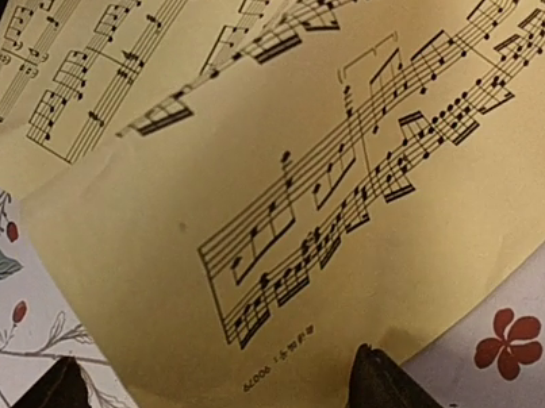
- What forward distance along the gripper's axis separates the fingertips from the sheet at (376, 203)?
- 24 millimetres.
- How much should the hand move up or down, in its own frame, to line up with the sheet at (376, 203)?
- 31 millimetres up.
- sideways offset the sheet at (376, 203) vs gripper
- 36 millimetres to the right.
